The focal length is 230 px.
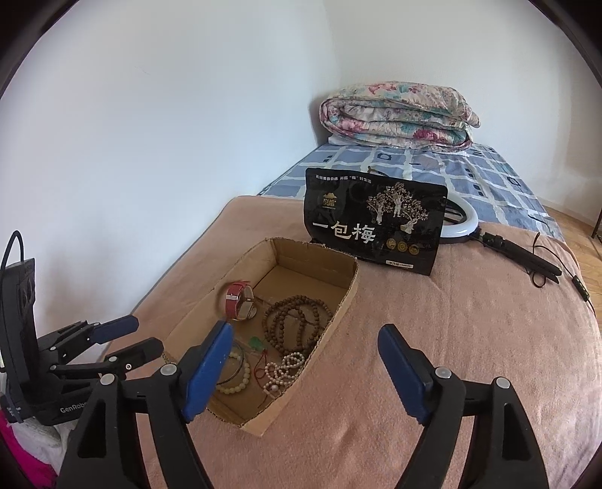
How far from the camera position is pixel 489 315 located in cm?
26.2

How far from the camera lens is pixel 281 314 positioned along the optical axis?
0.324 m

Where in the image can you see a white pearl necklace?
[282, 370]

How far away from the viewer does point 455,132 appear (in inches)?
29.33

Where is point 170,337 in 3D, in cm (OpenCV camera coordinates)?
(-17.7, 10.2, 26.2)

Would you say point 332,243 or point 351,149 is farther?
point 351,149

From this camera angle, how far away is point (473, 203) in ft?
1.669

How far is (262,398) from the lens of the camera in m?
0.240

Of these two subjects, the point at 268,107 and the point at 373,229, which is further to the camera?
the point at 268,107

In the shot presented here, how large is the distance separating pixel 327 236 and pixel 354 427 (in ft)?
0.989

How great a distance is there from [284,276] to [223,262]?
148 millimetres

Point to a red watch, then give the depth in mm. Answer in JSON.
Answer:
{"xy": [236, 295], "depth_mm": 303}

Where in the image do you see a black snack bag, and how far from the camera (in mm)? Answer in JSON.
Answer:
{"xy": [376, 225], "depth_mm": 357}

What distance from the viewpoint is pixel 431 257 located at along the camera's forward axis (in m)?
0.318

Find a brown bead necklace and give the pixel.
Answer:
[295, 320]

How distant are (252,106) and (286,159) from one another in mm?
279

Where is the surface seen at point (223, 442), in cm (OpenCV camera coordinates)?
(-9.5, 22.0, 20.5)

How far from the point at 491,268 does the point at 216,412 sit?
482mm

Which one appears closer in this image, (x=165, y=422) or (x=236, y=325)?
(x=165, y=422)

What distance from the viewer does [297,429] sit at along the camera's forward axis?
8.37 inches

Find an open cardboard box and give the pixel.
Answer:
(340, 305)

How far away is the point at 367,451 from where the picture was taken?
0.587 feet
